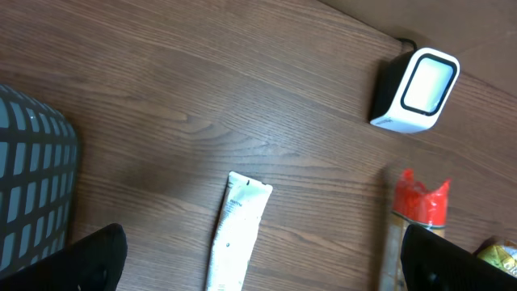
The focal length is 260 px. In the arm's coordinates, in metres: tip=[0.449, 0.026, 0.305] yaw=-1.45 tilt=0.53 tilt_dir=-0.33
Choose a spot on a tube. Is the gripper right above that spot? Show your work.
Tube: pixel (246, 195)
Where the gripper would land: (207, 172)
Gap right in the image ≈ 0.056 m
Gap up in the image ≈ -0.033 m
Image right, in the arm's axes = (cos(yaw), sin(yaw)) = (cos(-1.45), sin(-1.45)) = (0.121, -0.993)
Image up, in the arm's axes = (-sin(yaw), cos(yaw)) = (0.993, 0.121)
Move = gap right × image right + gap up × image up = 0.056 × (0.121, -0.993) + (-0.033) × (0.993, 0.121) = (-0.026, -0.060) m
New position = tip + move = (0.449, 0.026) + (-0.026, -0.060) = (0.423, -0.034) m
Distance to move = √((-0.026)² + (-0.060)²) = 0.065 m
Lined up (within 0.02 m)? 0.065 ≥ 0.02, so no
